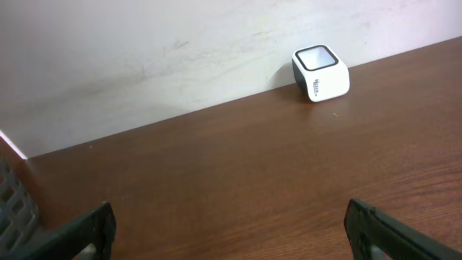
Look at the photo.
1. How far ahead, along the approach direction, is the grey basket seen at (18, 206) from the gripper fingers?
~16.7 cm
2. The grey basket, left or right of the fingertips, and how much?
left 29.1 cm
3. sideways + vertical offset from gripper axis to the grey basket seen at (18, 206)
left 29.1 cm / down 16.1 cm
